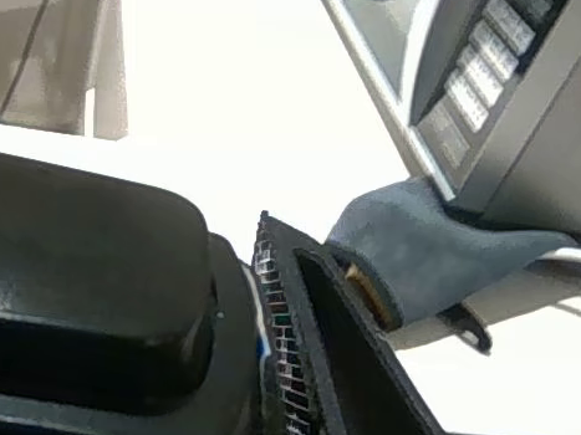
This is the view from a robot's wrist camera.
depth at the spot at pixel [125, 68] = 71.6 centimeters
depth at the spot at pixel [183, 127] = 66.5 centimeters
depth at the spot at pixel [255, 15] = 86.3 centimeters
